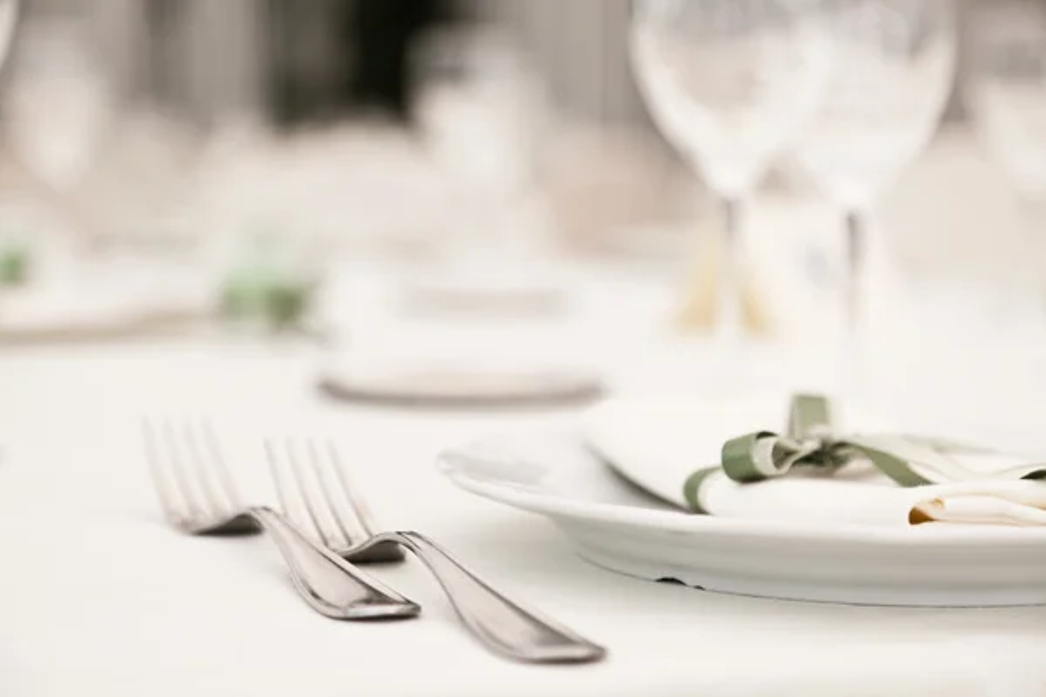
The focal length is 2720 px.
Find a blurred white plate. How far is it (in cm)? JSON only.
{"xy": [455, 382], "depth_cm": 148.1}
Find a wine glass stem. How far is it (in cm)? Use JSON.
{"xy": [853, 293], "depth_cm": 139.3}
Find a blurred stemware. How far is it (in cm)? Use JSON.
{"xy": [482, 133], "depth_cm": 220.8}
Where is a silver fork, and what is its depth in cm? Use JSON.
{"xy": [363, 544], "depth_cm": 97.4}
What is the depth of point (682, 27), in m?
1.335
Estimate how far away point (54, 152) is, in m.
2.177
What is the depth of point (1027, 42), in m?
1.622
